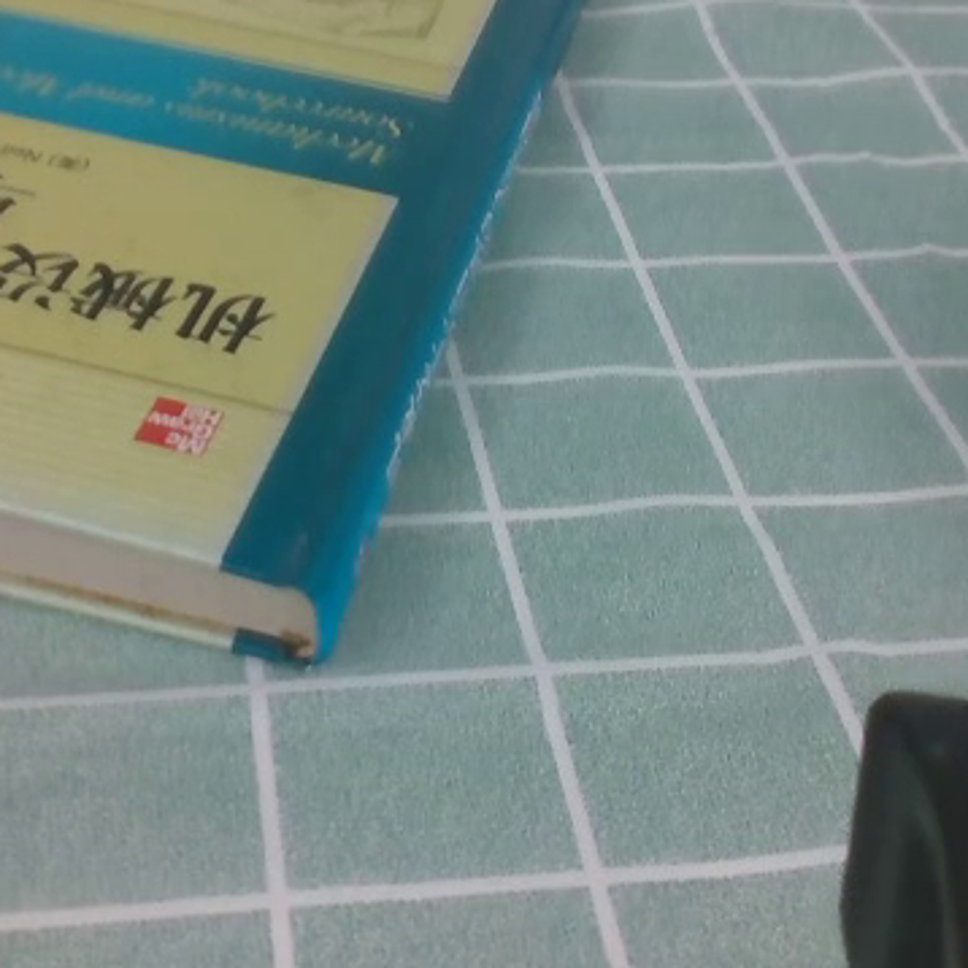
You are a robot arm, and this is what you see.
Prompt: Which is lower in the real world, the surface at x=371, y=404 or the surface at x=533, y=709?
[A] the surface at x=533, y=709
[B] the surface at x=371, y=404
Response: A

